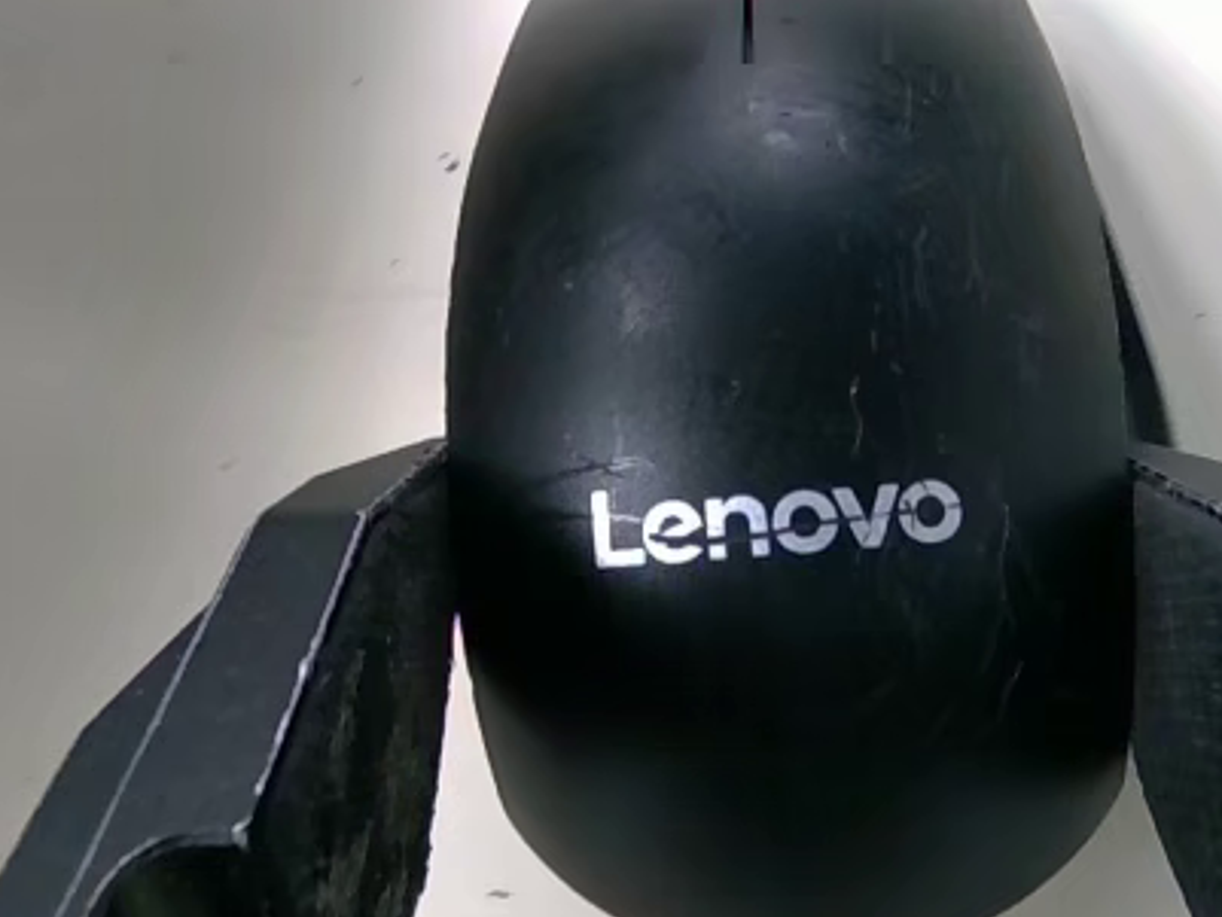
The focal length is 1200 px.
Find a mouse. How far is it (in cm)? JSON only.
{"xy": [787, 434], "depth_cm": 8.4}
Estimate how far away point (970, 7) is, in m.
0.108
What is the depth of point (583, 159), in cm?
9.9
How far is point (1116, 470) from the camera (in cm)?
9.0
